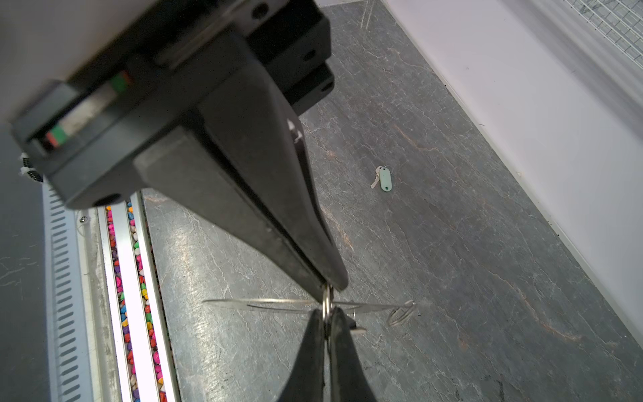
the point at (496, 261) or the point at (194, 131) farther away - the point at (496, 261)
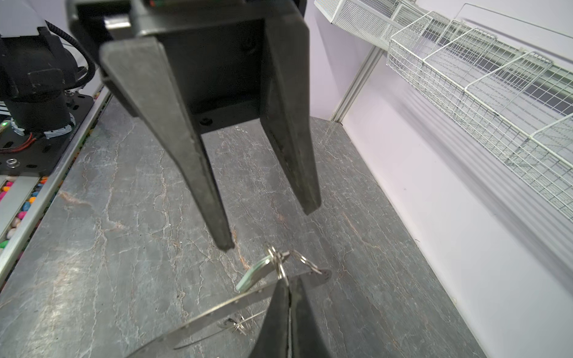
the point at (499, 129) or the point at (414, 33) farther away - the point at (414, 33)
